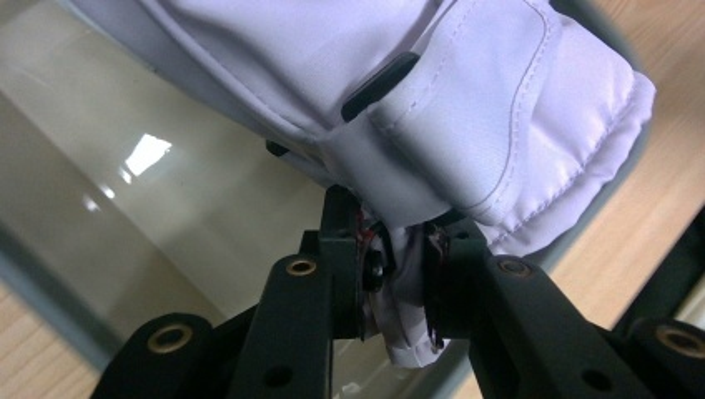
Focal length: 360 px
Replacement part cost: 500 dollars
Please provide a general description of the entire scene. A black two-jawed gripper is holding a pale lavender, padded fabric item that resembles a glove, with a stitched strap and a dark buckle-like piece. Beneath it is a shiny, light-coloured tray with a grey rim, which rests on a light wood-grain surface.
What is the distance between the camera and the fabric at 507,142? Around 7.0 centimetres
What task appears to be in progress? The gripper appears to be grasping a pale fabric item over a tray.
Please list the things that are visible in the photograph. Black gripper, pale lavender fabric item, grey-rimmed tray, wood-grain surface
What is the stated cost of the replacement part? 500 dollars
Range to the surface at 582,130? Around 8.5 centimetres
